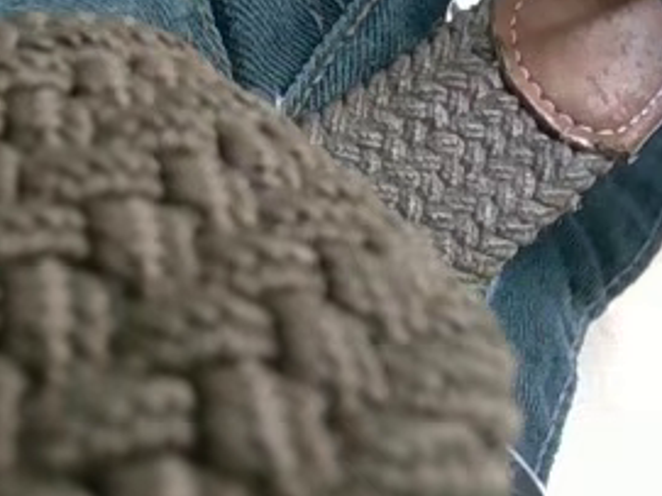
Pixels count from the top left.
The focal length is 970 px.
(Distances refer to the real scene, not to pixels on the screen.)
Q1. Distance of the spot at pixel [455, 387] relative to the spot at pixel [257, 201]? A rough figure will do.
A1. About 2 centimetres

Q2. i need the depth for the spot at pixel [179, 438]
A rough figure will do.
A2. About 5 centimetres

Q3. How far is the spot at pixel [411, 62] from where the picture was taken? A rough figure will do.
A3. About 13 centimetres

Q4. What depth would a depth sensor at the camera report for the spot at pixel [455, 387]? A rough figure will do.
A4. About 6 centimetres

